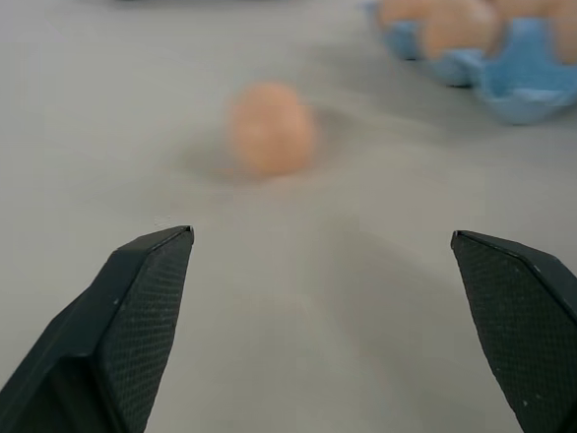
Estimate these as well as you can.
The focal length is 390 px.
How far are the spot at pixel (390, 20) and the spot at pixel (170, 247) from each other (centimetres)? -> 21.9 cm.
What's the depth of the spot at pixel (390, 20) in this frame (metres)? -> 0.239 m.
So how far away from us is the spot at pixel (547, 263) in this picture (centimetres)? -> 7.2 cm.
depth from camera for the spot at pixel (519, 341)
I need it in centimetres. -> 7.2 cm.
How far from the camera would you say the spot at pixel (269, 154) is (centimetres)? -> 18.1 cm.
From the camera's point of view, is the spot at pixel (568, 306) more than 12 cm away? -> No.
